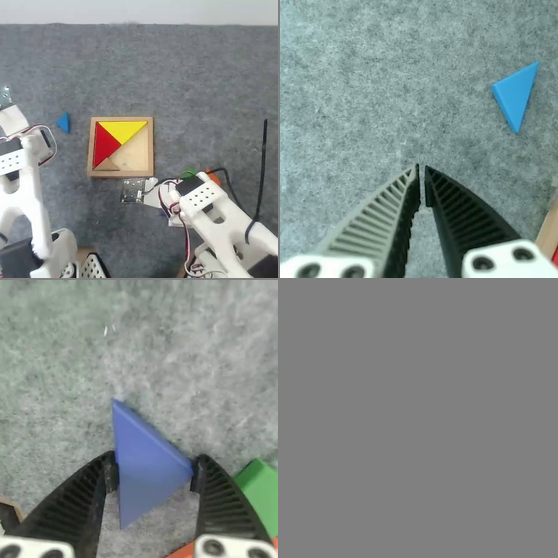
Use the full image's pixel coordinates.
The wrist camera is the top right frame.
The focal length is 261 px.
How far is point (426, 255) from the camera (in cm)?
16.6
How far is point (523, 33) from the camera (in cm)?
17.7
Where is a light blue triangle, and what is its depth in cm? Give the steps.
Location: (516, 96)
Edges: (491, 86), (528, 97)
Apparent size = sqrt((528 - 491)^2 + (97 - 86)^2) = 39 px
Real size ≈ 2.5 cm
Distance = focal length * real size / apparent size = 261 * 2.5 / 39 = 16.7 cm
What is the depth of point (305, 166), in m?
0.16
